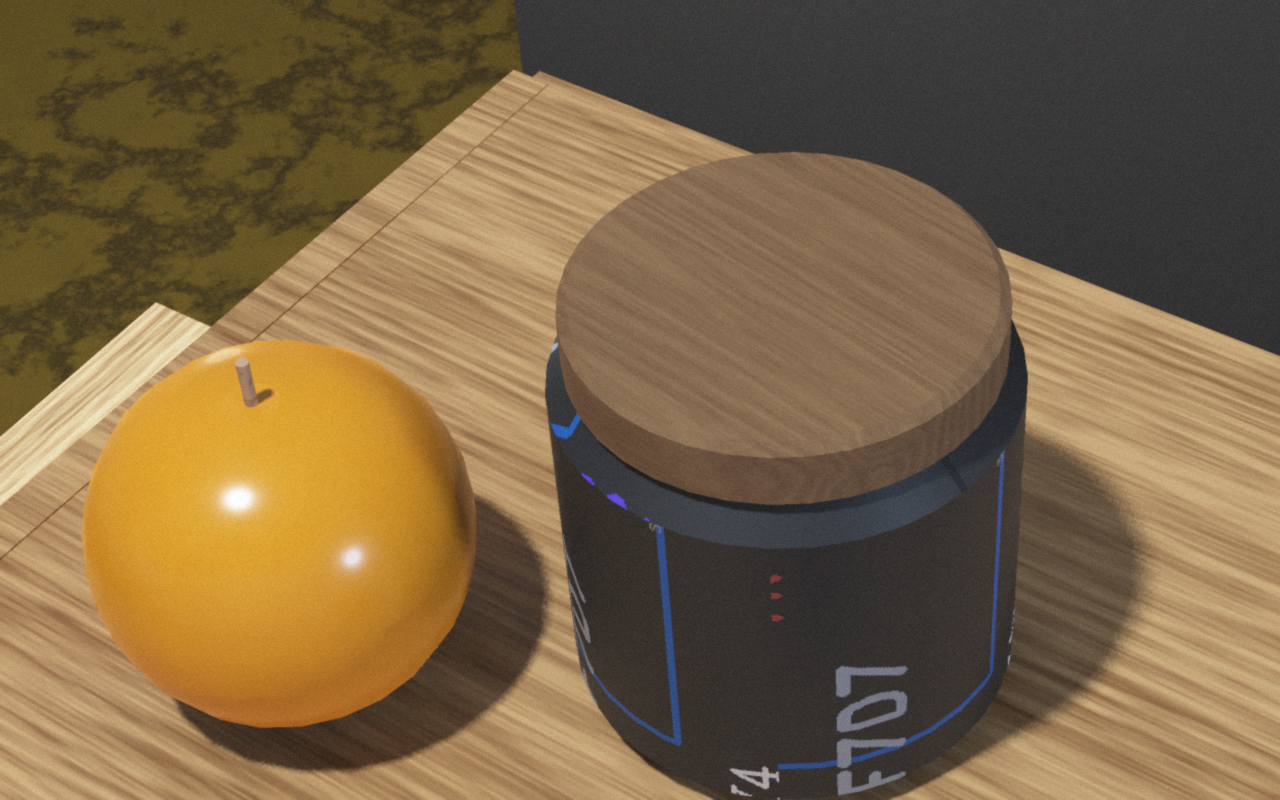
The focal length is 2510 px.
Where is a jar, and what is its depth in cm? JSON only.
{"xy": [789, 471], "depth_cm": 41.0}
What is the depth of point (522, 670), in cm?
50.0
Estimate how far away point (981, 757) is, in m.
0.477
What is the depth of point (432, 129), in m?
2.547
